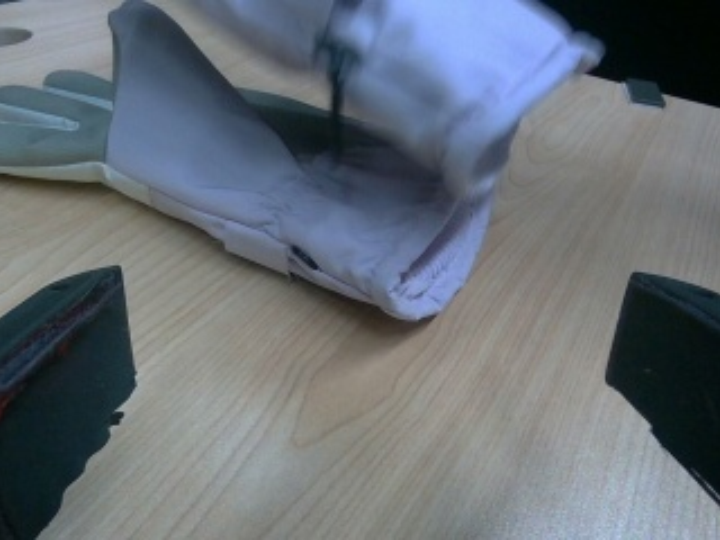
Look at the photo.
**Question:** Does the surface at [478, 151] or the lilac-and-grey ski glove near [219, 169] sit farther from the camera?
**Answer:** the lilac-and-grey ski glove near [219, 169]

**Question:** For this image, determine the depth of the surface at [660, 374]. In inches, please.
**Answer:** around 3.3 inches

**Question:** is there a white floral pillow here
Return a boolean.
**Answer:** false

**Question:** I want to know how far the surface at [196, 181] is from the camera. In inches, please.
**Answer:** around 7.3 inches

